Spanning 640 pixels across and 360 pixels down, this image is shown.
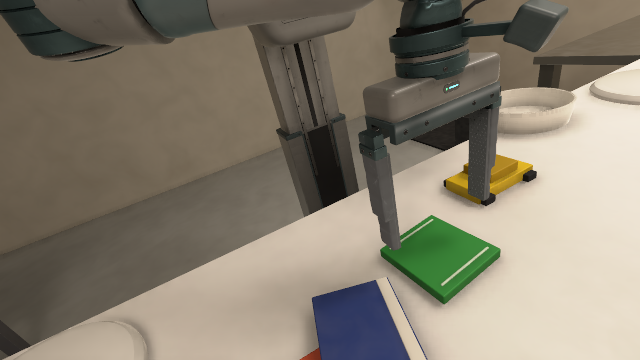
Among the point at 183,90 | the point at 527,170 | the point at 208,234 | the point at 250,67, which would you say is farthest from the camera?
the point at 250,67

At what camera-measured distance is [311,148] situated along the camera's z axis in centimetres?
102.2

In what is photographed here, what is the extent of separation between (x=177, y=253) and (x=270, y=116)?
192.3 cm

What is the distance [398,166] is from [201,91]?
220.2cm

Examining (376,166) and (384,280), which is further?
(384,280)

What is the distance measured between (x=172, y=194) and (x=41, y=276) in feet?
3.999

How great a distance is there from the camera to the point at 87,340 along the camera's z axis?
1.260 feet

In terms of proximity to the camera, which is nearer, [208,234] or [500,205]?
[500,205]

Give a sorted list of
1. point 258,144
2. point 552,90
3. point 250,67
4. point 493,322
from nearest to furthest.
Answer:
point 493,322
point 552,90
point 250,67
point 258,144

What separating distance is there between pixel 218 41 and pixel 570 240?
330.3cm

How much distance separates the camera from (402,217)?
48.7 centimetres

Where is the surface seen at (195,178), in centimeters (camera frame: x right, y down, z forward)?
(-146.5, -1.8, 334.5)

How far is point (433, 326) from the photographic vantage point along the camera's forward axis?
315 mm

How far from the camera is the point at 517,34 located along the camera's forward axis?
0.618 ft

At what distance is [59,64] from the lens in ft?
8.249

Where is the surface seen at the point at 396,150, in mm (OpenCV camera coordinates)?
(755, -291, 2805)

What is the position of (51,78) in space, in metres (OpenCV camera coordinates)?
(-2.383, -0.901, 2.524)

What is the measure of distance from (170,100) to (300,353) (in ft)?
10.568

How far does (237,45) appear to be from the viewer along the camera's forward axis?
3043mm

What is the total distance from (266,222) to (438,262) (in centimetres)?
196.7

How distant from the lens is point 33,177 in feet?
8.906

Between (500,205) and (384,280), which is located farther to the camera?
(500,205)

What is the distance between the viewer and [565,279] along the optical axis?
0.327 metres
